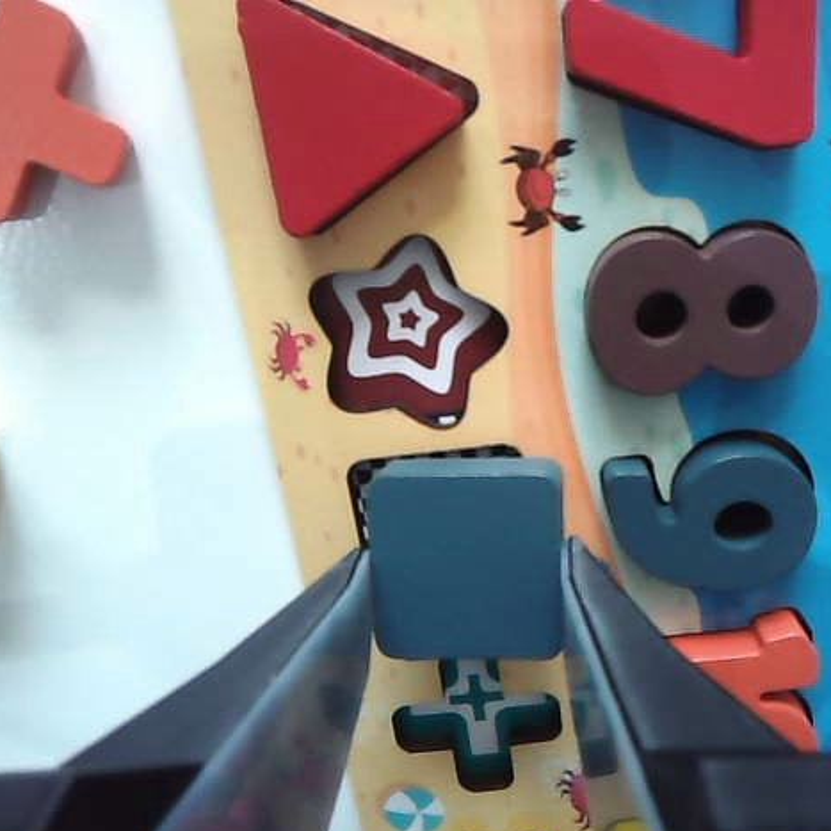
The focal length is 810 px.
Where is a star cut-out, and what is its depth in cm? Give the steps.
Position in the image: (415, 369)
Edges: (328, 378), (488, 304)
Size in pixels = √((488 − 328)² + (378 − 304)²) = 176 px
Actual size ≈ 3.4 cm
Distance from the camera = focal length × actual size ÷ size in pixels = 810 × 3.4 ÷ 176 = 15.6 cm
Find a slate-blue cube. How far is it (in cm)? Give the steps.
Position in the image: (465, 532)
Edges: (371, 557), (561, 557)
Size in pixels = 561 − 371 = 190 px
Actual size ≈ 2.8 cm
Distance from the camera = focal length × actual size ÷ size in pixels = 810 × 2.8 ÷ 190 = 11.9 cm
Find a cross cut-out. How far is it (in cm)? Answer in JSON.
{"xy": [477, 721], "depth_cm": 18.4}
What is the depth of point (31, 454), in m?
0.154
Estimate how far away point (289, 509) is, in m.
0.161
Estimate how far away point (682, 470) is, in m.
0.155
